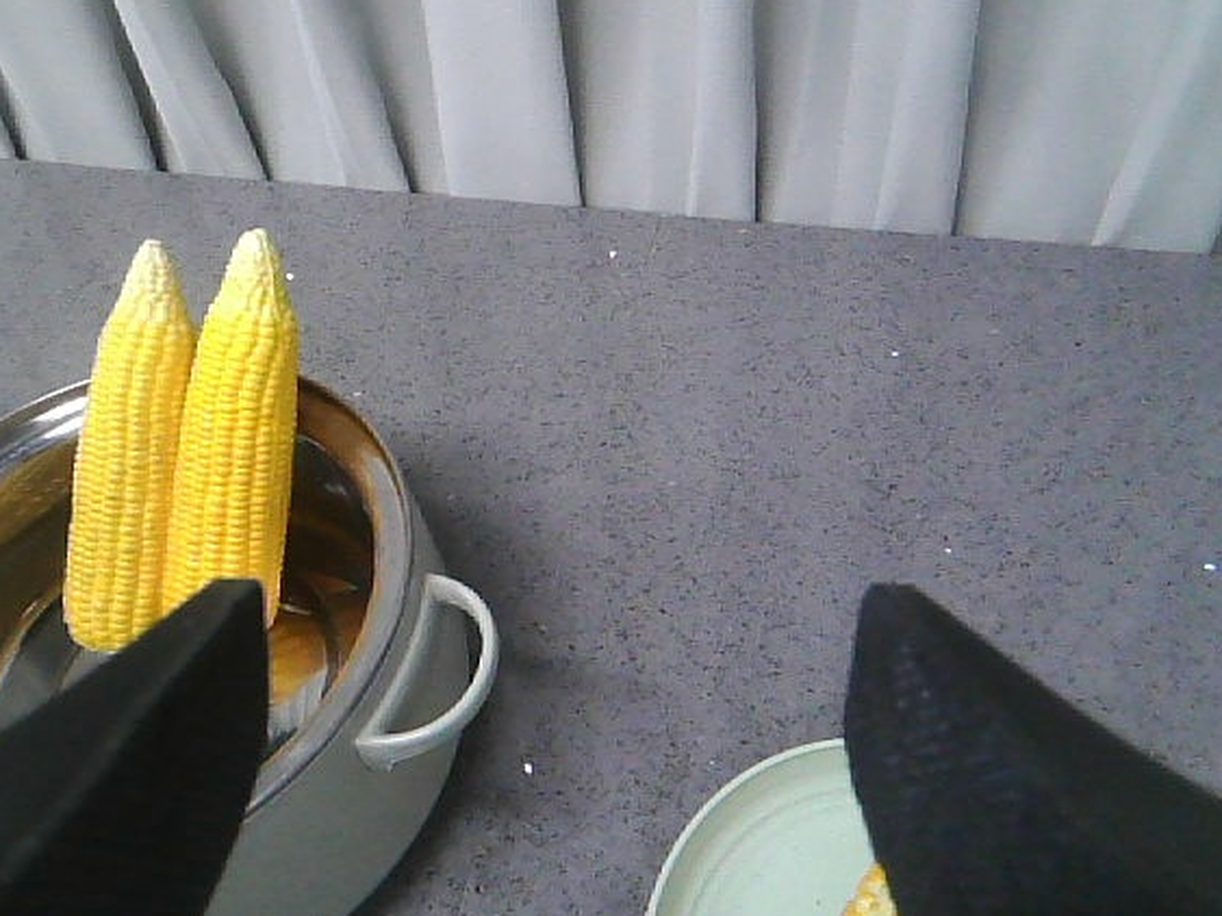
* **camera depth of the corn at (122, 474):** 44.7 cm.
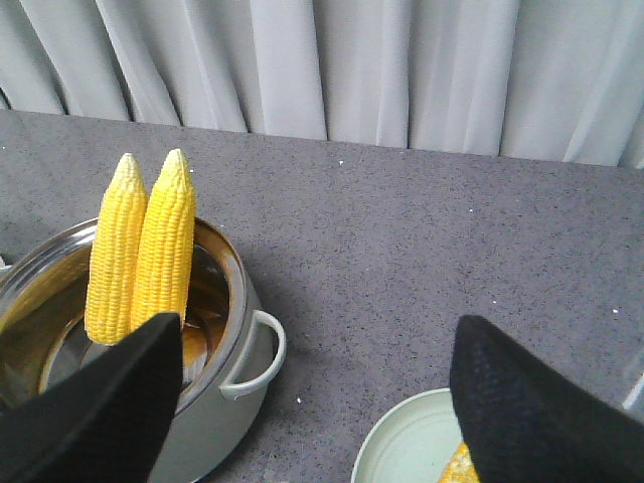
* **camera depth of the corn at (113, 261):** 44.7 cm.
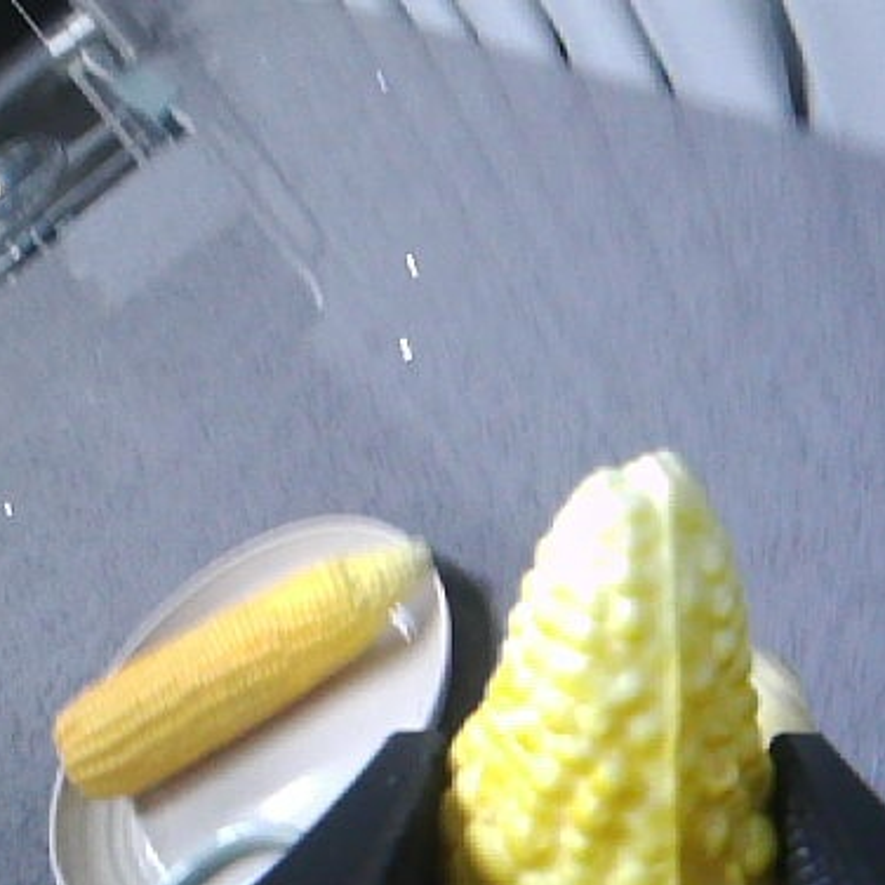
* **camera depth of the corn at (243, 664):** 47.1 cm.
